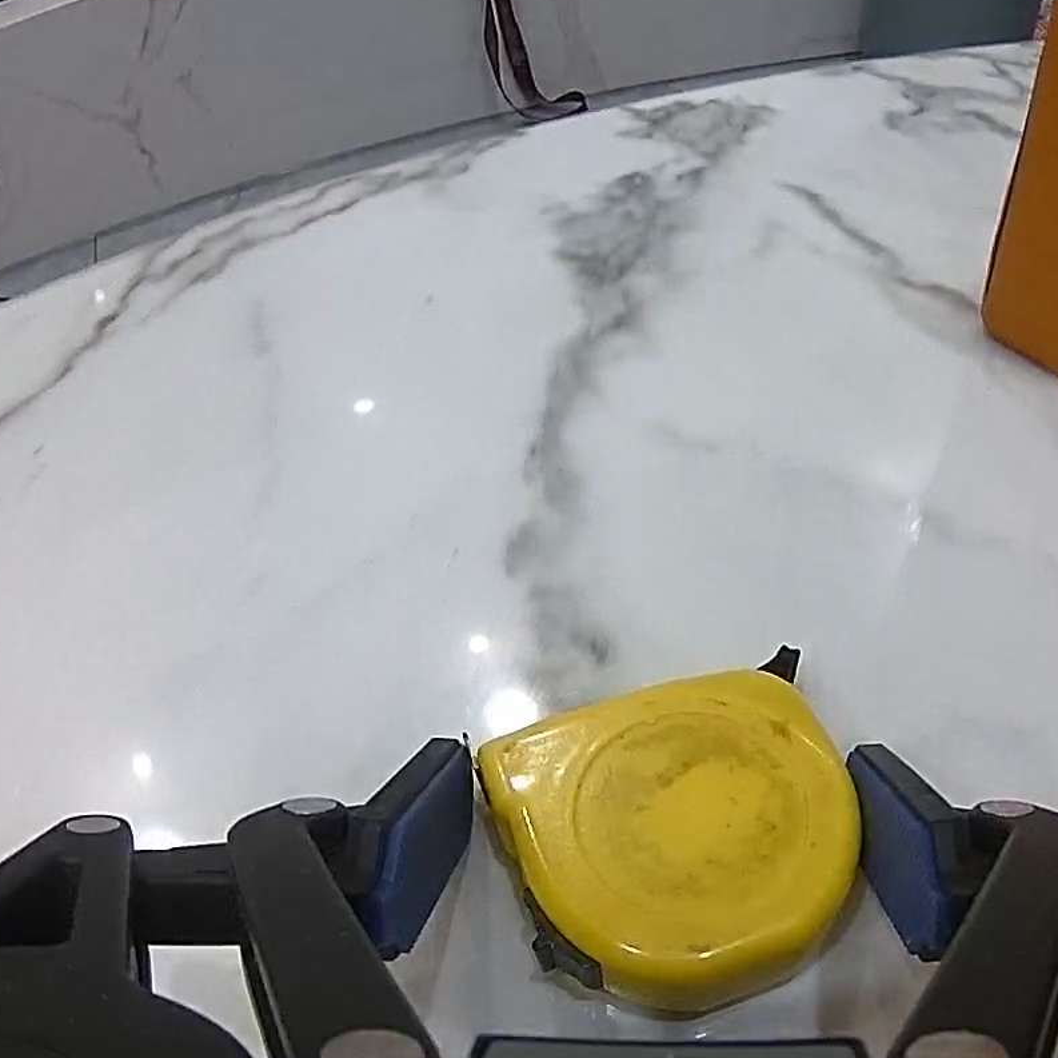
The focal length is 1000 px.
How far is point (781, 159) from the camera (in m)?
0.314
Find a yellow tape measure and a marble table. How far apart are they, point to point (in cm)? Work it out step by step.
Yellow tape measure: at (675, 830), depth: about 12.1 cm
Marble table: at (264, 440), depth: about 21.9 cm
Difference in the image plane: about 11.2 cm
Depth difference = 21.9 - 12.1 = 9.8 cm
Distance = sqrt(difference in the image plane^2 + depth difference^2) = sqrt(11.2^2 + 9.8^2) = 14.9 cm
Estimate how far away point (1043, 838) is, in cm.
9.8
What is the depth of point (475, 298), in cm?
25.7
